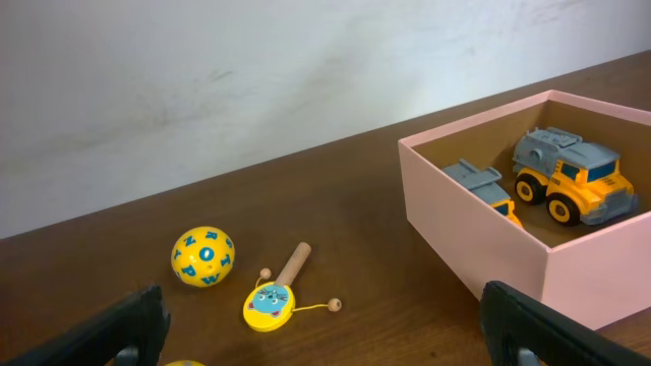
The sideways direction that takes the gripper away from the one-eyed yellow ball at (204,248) is right.
In the image, the sideways direction away from the wooden handle for the gripper is right.
